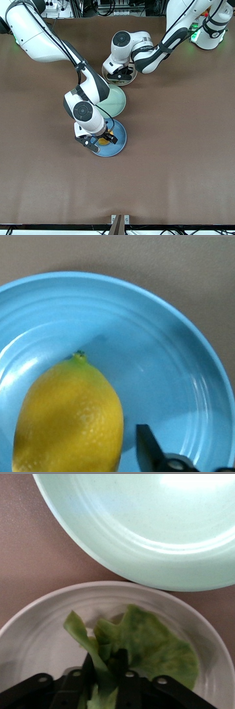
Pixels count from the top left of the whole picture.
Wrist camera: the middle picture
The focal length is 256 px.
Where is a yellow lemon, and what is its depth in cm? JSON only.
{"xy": [68, 428], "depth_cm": 12.5}
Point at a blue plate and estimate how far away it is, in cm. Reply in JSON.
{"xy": [159, 349], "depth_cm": 15.2}
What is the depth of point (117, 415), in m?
0.14
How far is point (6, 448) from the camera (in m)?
0.18
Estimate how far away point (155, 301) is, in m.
0.14
